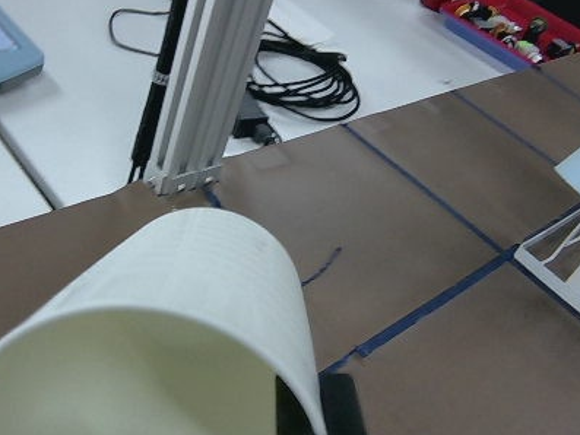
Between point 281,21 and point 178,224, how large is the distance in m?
0.971

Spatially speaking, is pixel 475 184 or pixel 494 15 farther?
pixel 494 15

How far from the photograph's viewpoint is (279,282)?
18.2 cm

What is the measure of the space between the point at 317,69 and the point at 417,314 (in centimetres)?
54.1

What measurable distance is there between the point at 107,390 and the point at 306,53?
2.948ft

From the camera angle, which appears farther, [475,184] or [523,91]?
[523,91]

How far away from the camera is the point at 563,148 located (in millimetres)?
920

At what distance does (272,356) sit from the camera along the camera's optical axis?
136 mm

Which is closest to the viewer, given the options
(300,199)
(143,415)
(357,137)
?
(143,415)

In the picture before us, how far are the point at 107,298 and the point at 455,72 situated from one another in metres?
1.129

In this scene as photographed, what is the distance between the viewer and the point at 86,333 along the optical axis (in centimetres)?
19.9

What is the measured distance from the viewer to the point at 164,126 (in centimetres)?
55.7

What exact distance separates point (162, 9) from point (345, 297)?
2.125 ft

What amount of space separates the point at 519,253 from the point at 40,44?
0.636m

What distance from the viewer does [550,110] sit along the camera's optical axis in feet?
3.281

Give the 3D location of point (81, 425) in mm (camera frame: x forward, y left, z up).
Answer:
(190, 58, -58)

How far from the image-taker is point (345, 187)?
0.697 meters

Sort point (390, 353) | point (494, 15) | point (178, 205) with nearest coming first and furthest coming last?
point (390, 353)
point (178, 205)
point (494, 15)

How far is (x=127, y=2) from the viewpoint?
1.017m

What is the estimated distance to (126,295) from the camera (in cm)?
14.3

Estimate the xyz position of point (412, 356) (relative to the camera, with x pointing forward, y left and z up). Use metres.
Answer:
(0.553, -0.098, -0.111)

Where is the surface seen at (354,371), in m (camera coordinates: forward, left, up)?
(0.523, -0.048, -0.116)
